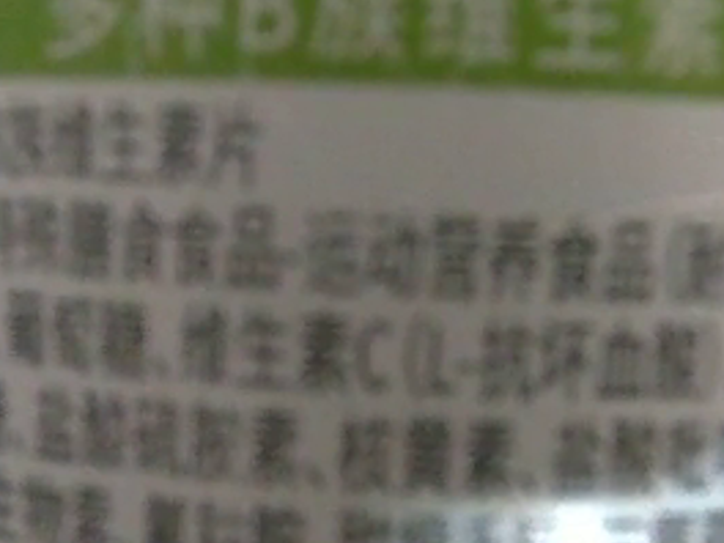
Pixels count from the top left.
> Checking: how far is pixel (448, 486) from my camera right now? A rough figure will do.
Maybe 4 centimeters.
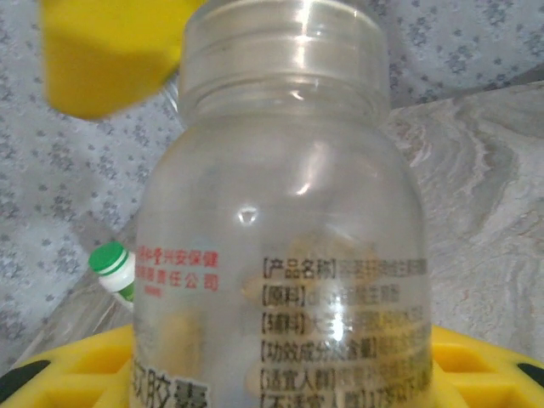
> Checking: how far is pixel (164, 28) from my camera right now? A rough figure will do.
Maybe 11 centimeters.
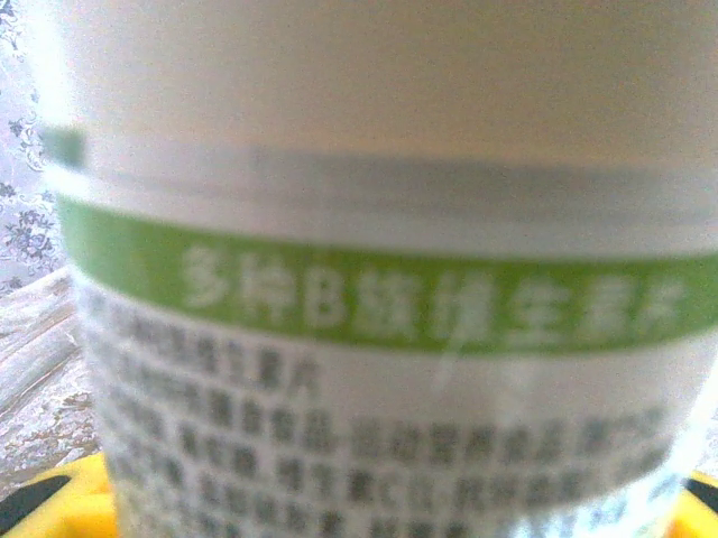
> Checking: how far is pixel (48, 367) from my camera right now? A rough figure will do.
Maybe 33 centimeters.
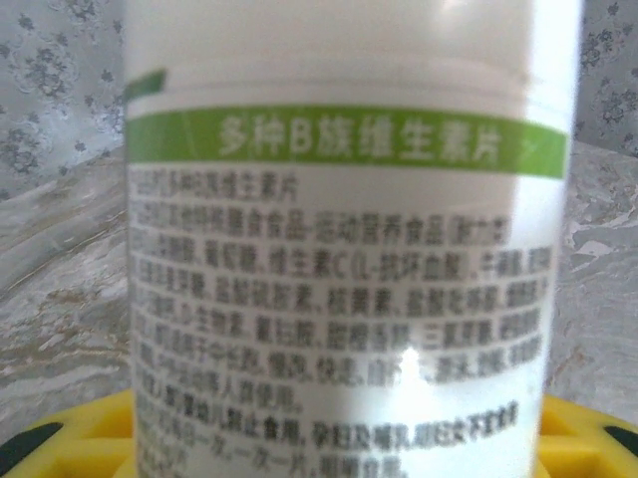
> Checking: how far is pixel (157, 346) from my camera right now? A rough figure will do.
Maybe 5 centimeters.
